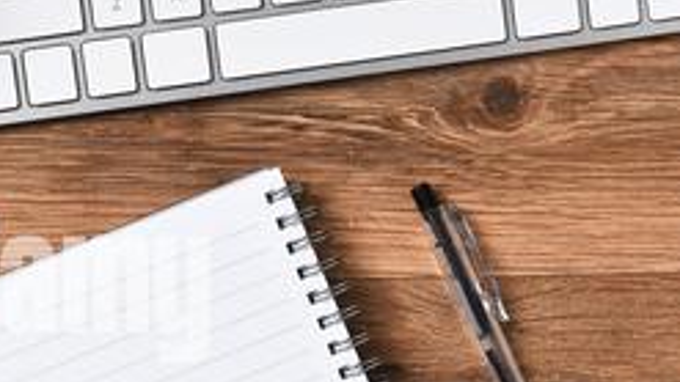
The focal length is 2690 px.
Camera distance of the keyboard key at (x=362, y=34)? 85.5 centimeters
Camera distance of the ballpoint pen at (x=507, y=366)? 86.7 centimeters
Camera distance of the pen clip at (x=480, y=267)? 86.8 centimeters
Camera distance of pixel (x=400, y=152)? 86.8 centimeters
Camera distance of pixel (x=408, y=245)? 86.9 centimeters
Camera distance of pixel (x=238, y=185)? 85.8 centimeters
